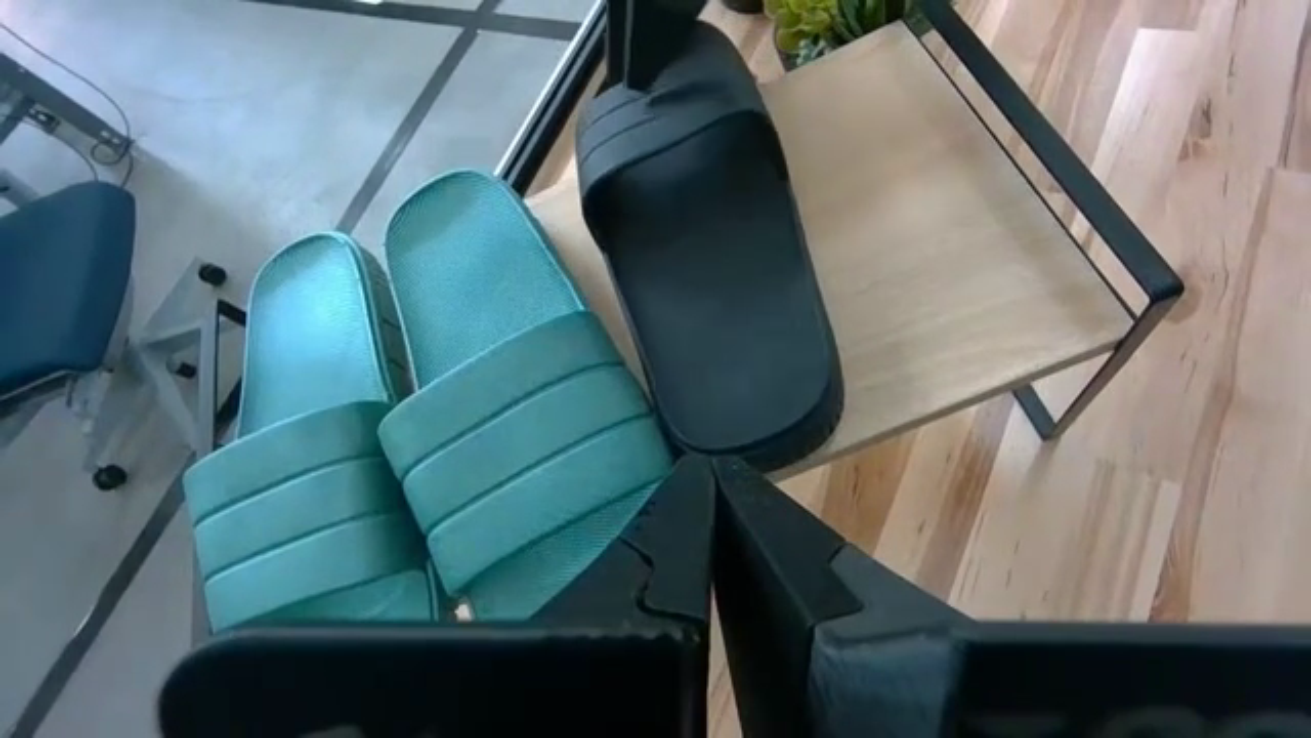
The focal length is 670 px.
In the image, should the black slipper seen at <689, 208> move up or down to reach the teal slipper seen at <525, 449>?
down
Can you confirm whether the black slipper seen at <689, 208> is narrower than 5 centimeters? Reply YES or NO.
NO
